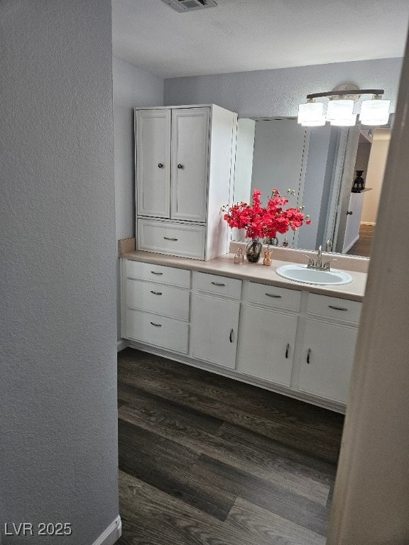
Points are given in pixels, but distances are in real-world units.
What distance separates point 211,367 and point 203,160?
151 cm

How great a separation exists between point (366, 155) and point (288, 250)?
0.83 m

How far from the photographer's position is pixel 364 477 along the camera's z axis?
0.79 ft

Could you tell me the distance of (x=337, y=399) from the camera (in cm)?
223

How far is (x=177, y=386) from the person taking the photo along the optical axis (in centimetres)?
253

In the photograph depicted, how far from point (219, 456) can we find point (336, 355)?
89 centimetres

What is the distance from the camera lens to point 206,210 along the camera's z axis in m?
2.62

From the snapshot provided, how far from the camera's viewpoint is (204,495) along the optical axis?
66.2 inches

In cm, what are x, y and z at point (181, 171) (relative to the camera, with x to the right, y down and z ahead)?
(-17, -73, 264)

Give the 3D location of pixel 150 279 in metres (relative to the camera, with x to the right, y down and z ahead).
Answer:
(-0.41, 0.05, 2.77)

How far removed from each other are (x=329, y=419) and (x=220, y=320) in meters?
0.92

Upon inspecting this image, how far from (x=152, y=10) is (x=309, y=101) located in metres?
1.20

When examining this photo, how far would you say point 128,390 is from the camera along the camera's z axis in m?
2.45

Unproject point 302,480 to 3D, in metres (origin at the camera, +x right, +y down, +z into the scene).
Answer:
(0.48, 1.02, 1.79)

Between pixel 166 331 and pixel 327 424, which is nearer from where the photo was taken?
pixel 327 424

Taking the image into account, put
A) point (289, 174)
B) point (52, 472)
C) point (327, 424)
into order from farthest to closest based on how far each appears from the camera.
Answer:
1. point (289, 174)
2. point (327, 424)
3. point (52, 472)

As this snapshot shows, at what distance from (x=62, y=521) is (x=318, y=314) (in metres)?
1.62

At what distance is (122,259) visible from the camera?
2.84 metres

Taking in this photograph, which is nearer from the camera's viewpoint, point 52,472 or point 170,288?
point 52,472

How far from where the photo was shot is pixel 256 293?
236 cm

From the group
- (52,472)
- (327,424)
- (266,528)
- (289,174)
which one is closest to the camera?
(52,472)

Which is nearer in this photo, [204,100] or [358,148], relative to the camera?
[358,148]

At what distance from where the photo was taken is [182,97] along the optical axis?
2930 mm
